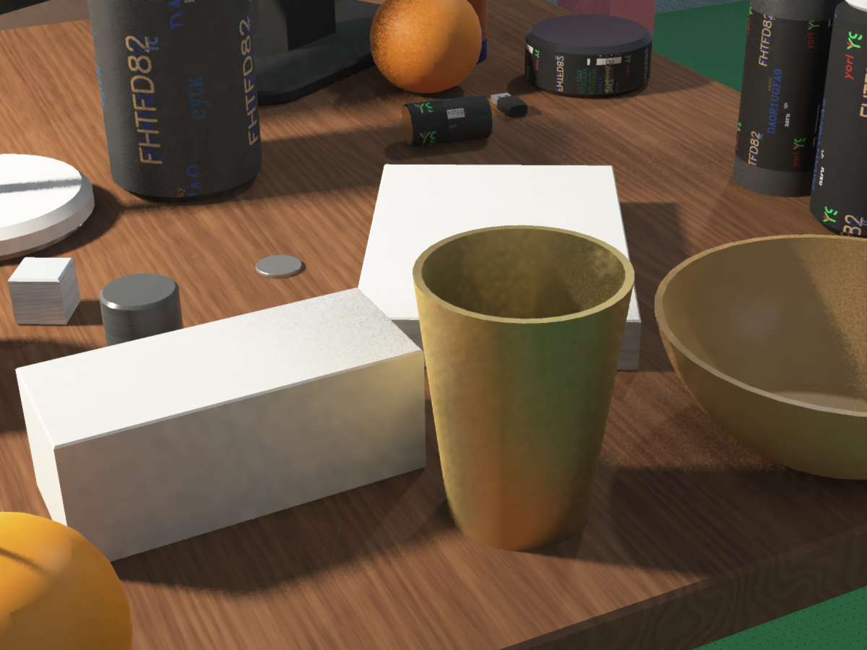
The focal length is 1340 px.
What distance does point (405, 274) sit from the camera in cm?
60.6

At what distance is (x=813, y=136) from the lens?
0.723 meters

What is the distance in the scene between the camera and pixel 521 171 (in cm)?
71.2

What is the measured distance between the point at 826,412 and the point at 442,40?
0.477 metres

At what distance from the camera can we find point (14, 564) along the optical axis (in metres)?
0.360

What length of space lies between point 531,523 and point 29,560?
174 mm

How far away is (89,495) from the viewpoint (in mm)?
450

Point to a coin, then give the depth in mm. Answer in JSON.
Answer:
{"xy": [278, 266], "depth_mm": 667}

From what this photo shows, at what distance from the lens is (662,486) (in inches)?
19.75

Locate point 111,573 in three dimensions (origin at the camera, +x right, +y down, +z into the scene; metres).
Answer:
(-0.092, 0.071, 0.384)

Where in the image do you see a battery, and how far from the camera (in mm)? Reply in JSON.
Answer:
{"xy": [446, 120], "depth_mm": 802}

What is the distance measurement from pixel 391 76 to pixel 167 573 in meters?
0.493

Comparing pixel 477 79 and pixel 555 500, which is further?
pixel 477 79

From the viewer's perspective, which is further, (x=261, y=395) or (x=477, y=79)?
(x=477, y=79)

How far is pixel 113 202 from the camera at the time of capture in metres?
0.745

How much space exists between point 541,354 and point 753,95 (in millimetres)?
361

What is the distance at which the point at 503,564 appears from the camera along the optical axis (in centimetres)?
46.3

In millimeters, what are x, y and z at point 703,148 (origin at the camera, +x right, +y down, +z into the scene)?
(162, -106, 805)

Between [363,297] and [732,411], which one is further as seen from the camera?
[363,297]
